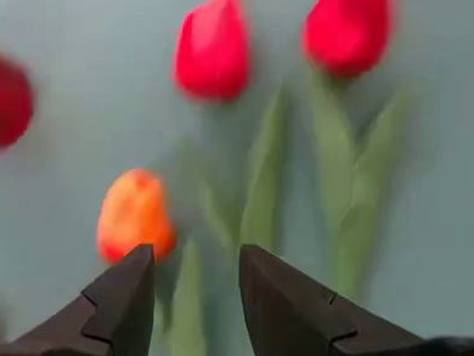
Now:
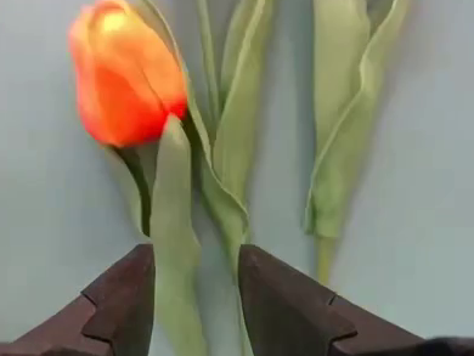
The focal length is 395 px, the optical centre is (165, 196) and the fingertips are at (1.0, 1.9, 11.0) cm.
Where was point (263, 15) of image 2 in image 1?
[271, 148]
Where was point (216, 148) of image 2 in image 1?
[238, 243]
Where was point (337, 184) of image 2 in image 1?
[347, 272]
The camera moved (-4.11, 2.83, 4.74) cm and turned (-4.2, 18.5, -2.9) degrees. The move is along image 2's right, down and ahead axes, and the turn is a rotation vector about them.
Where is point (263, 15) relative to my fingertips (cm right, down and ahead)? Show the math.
In image 1: (271, 148)
Lens distortion: small
Without the rotation = (271, 148) rotated by (4.2, -18.5, 2.9) degrees = (144, 122)
Parallax in x = 144 - 263 = -119 px
Pixels from centre = 144 - 165 = -21 px
Depth = (focal length * move right - pixels from centre * move ahead) / parallax = (395 * (-4.11) - (-21) * 4.74) / (-119) = (-1623.45 - (-99.54)) / (-119) = -1523.91 / (-119) = 12.8 cm
Right of the camera = (x - centre x) * depth / focal length = (263 - 165) * 12.8 / 395 = 3.2 cm
Down from the camera = (y - centre y) * depth / focal length = (15 - 196) * 12.8 / 395 = -5.9 cm
From the fingertips = (right, down, depth) - fingertips = (3.2, -5.9, 12.8) - (1.0, 1.9, 11.0) = (2.2, -7.8, 1.8) cm
Between the fingers? no
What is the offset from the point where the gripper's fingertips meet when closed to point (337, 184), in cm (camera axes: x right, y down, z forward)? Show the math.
In image 1: (347, 272)
Lens distortion: small
Without the rotation = (347, 272) rotated by (4.2, -18.5, 2.9) degrees = (204, 242)
Parallax in x = 204 - 337 = -133 px
Pixels from centre = 204 - 165 = 39 px
Depth = (focal length * move right - pixels from centre * move ahead) / parallax = (395 * (-4.11) - 39 * 4.74) / (-133) = (-1623.45 - 184.86) / (-133) = -1808.31 / (-133) = 13.6 cm
Right of the camera = (x - centre x) * depth / focal length = (337 - 165) * 13.6 / 395 = 5.9 cm
Down from the camera = (y - centre y) * depth / focal length = (184 - 196) * 13.6 / 395 = -0.4 cm
From the fingertips = (right, down, depth) - fingertips = (5.9, -0.4, 13.6) - (1.0, 1.9, 11.0) = (4.9, -2.3, 2.6) cm
Between the fingers? no
